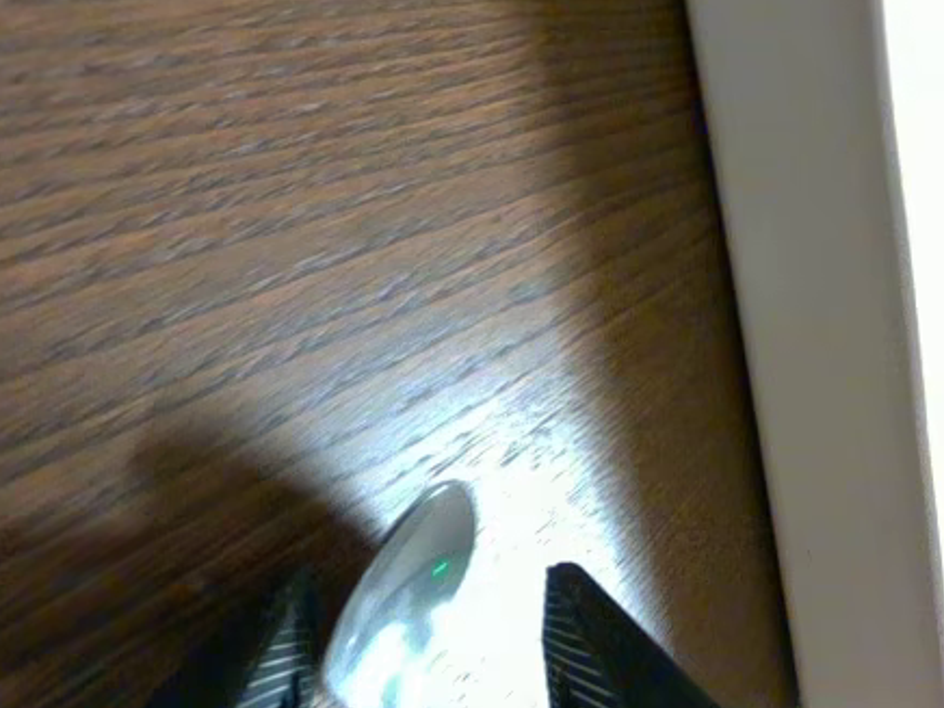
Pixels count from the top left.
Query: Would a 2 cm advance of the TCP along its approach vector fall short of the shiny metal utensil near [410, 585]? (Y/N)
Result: N
